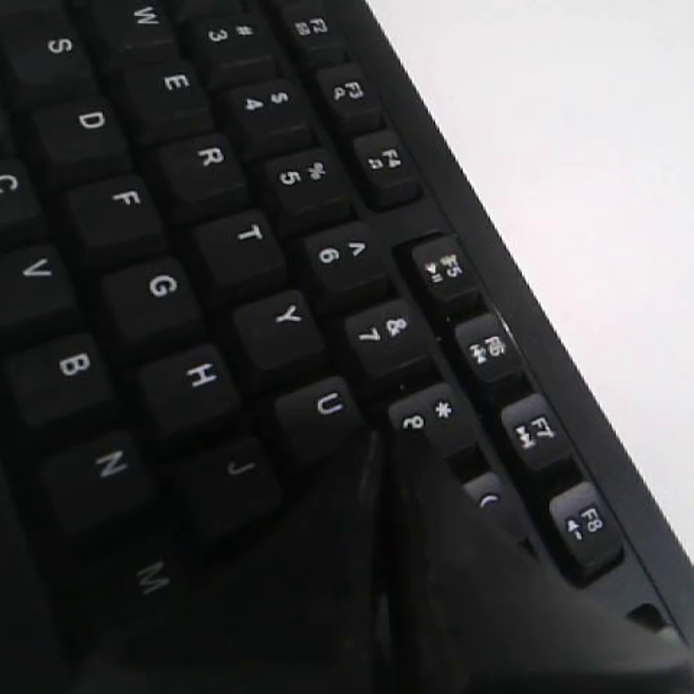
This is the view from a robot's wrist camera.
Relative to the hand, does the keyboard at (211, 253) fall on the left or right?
Looks like left.
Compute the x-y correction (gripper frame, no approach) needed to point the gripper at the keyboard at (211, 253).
Move the gripper 1.3 inches left and 1.5 inches up.
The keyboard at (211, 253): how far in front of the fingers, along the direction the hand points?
I'd say 1.3 inches.
